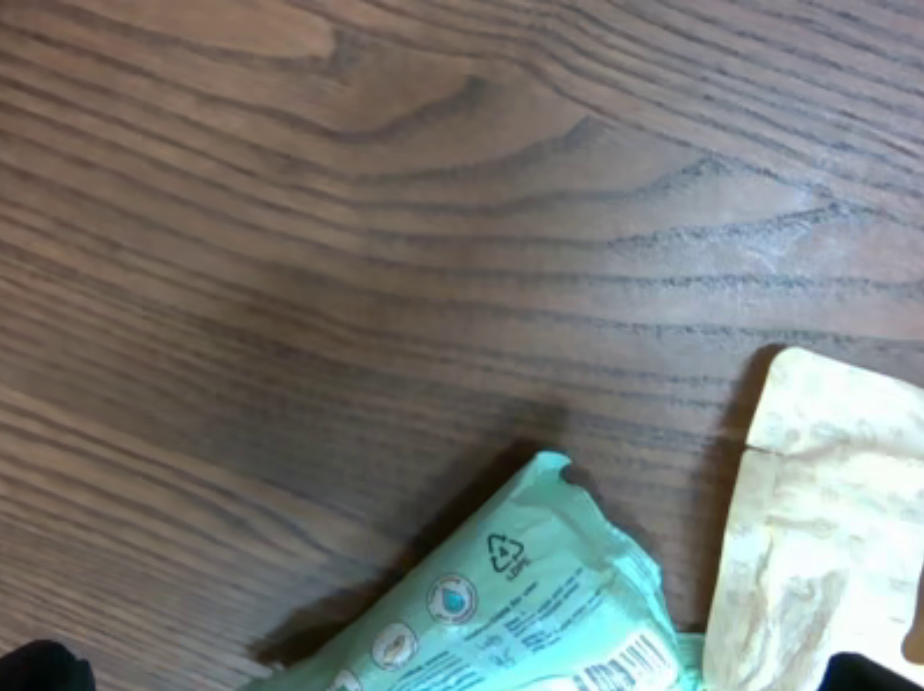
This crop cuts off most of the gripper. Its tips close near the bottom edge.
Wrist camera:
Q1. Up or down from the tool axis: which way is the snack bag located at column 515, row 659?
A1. down

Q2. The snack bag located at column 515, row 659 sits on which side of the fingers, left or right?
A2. right

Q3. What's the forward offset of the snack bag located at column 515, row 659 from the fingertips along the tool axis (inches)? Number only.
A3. 3.0

